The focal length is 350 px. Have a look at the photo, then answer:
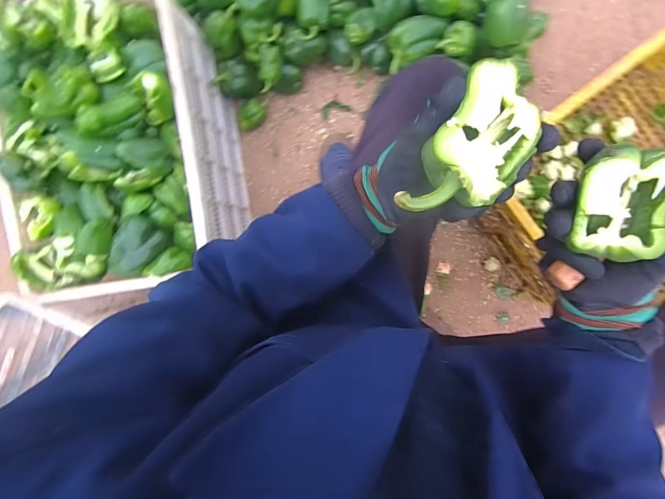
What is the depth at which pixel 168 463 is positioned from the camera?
157mm

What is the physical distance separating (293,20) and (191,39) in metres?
0.206

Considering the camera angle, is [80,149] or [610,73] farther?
[80,149]

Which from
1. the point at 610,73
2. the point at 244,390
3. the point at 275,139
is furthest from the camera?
the point at 275,139

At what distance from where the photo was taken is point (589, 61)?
0.727 metres

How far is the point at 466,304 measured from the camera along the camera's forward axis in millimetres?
819

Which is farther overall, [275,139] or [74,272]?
[275,139]

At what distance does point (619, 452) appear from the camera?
291mm

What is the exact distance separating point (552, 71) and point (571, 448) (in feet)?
2.548

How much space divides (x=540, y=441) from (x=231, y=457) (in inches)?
11.48

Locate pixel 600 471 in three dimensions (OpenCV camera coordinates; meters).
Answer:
(0.229, 0.189, 0.292)

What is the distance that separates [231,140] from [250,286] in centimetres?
57.9

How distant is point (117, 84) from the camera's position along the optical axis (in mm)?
622

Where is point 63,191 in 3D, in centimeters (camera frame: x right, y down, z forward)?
(-48.6, -10.5, 66.7)

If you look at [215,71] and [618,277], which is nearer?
[618,277]

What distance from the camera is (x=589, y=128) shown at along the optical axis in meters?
0.724

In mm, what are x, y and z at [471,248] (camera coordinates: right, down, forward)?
(326, -3, 810)

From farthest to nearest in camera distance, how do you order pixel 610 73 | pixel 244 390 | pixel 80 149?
pixel 80 149, pixel 610 73, pixel 244 390

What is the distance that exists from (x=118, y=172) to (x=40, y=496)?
1.880ft

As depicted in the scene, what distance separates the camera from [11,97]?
591mm

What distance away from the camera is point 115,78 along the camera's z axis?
615 mm

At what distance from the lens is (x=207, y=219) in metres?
0.650

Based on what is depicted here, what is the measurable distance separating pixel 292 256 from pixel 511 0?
2.105 feet
